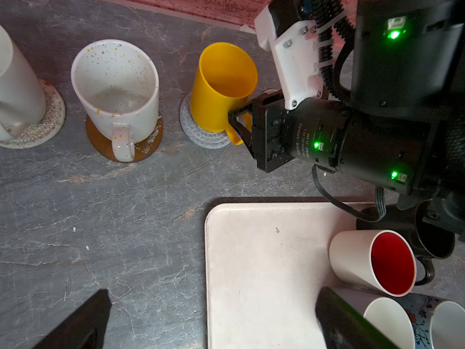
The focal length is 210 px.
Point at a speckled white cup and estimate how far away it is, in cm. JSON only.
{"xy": [115, 86], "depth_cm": 30.2}
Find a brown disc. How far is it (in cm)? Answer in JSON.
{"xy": [146, 147], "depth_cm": 31.9}
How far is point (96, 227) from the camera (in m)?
0.290
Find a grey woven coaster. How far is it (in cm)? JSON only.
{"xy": [198, 134], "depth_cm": 35.1}
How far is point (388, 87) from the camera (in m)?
0.121
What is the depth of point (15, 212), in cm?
27.1
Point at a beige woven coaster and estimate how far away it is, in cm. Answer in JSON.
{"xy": [46, 124], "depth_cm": 29.6}
